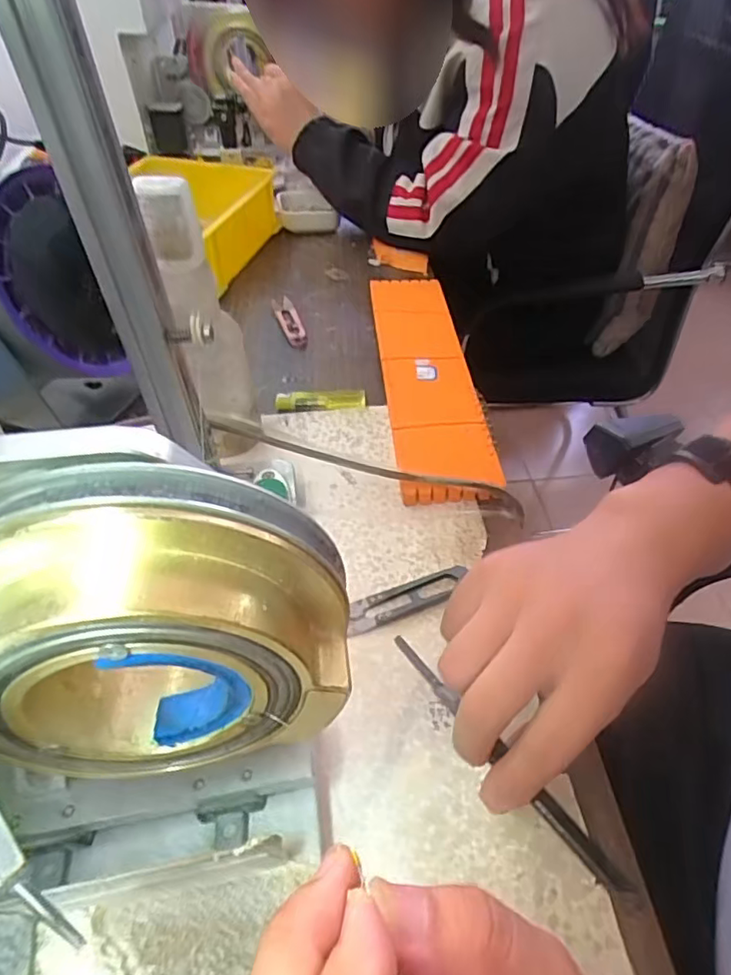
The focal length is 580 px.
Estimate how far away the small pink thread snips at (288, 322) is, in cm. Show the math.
Edges: (279, 299), (301, 349)
True size: about 5.8 cm
Apparent size = sqrt((301 - 279)^2 + (349 - 299)^2) = 55 px
Depth = focal length * true size / apparent size = 580 * 5.8 / 55 = 61.2 cm
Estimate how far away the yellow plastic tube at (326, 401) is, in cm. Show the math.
Edges: (274, 403), (366, 398)
True size: about 8.1 cm
Apparent size = sqrt((366 - 274)^2 + (403 - 398)^2) = 92 px
Depth = focal length * true size / apparent size = 580 * 8.1 / 92 = 51.1 cm
